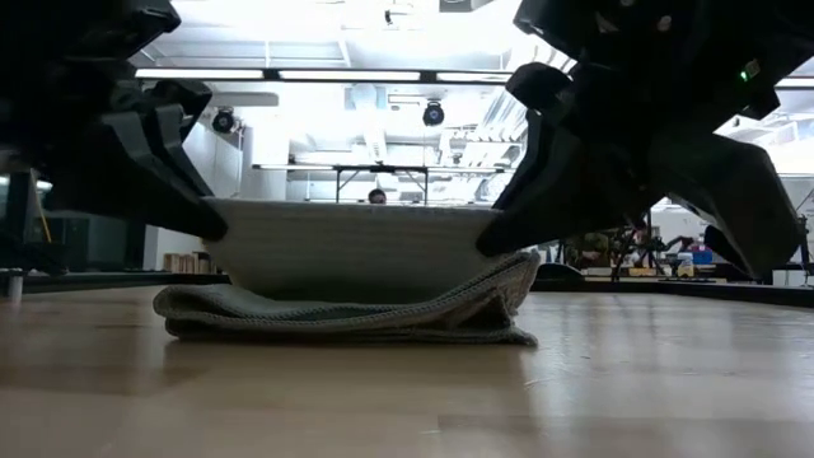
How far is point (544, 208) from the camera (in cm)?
21.0
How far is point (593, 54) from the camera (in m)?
0.18
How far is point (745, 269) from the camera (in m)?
0.15
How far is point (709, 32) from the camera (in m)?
0.17
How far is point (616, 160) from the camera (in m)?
0.18
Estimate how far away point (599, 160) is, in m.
0.18
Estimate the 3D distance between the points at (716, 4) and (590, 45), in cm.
5.7
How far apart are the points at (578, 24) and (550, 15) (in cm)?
1.2
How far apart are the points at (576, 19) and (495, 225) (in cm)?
10.4
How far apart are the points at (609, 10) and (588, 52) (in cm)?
3.8
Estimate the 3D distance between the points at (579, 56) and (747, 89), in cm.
7.2
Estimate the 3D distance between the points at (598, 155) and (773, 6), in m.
0.09
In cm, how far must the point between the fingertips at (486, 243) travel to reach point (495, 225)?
1.3
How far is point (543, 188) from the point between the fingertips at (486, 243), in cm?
4.6
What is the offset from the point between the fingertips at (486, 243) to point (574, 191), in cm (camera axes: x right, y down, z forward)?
3.9, -2.7, -2.6
